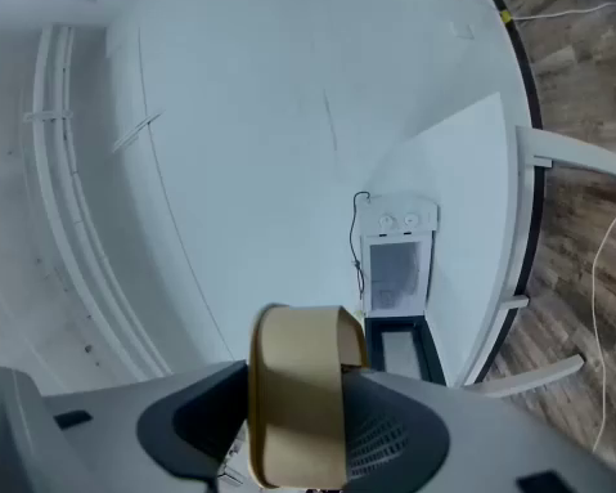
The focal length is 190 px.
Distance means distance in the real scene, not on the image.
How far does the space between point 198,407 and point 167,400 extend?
13 mm

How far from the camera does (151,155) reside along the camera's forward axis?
3.717ft

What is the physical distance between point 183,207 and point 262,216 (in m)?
0.641

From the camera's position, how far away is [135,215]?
54.16 inches

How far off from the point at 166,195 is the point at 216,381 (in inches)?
62.70

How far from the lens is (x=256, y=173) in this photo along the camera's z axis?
1024mm

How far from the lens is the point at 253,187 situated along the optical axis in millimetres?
1055

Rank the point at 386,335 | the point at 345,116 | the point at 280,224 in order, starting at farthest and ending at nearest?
the point at 280,224 → the point at 345,116 → the point at 386,335

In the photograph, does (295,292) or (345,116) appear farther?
(295,292)

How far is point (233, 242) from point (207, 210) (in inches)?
10.93

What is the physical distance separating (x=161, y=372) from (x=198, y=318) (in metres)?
0.799

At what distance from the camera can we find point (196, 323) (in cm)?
166.2

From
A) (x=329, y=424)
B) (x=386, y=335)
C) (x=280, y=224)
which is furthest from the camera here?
(x=280, y=224)

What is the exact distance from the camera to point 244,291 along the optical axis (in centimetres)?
133.8

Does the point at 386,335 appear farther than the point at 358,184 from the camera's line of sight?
No

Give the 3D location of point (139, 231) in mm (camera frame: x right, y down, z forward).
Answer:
(-1540, -179, 1425)

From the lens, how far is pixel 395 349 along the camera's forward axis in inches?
22.72

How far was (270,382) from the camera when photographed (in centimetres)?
8.9

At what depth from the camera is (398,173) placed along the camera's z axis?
866 millimetres

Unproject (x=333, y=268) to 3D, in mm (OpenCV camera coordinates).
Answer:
(150, 125, 1114)

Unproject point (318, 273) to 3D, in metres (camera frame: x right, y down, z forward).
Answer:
(0.063, 0.160, 1.149)

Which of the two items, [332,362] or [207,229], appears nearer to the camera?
[332,362]

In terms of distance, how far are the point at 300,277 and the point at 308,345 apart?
3.611 ft
